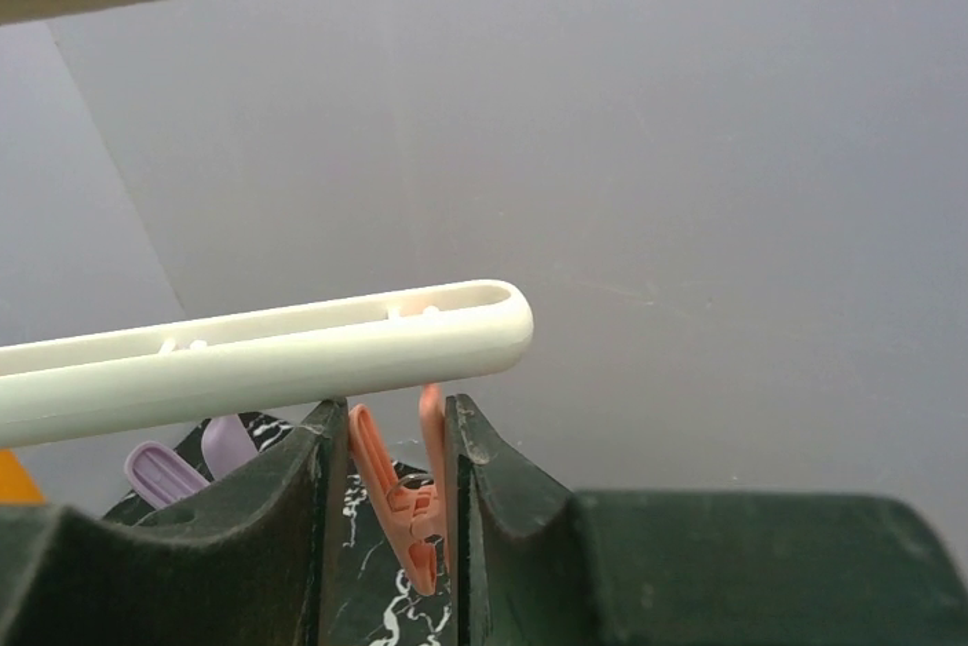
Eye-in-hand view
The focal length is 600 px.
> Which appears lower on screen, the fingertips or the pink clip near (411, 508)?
the pink clip near (411, 508)
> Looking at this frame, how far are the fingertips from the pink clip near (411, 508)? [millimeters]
around 28 millimeters
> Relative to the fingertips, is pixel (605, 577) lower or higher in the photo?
lower
